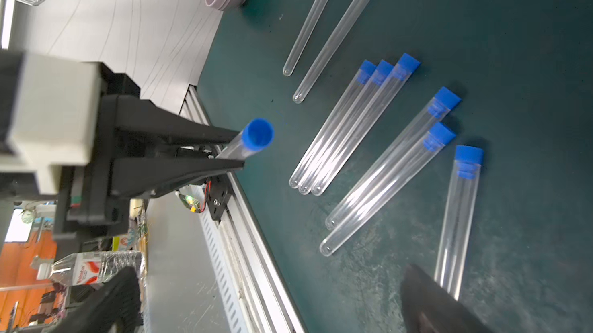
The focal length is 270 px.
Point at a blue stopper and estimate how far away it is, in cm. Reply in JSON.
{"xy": [258, 131], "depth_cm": 14.6}
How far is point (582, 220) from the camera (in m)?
0.146
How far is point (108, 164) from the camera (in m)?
0.142
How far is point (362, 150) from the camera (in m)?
0.265
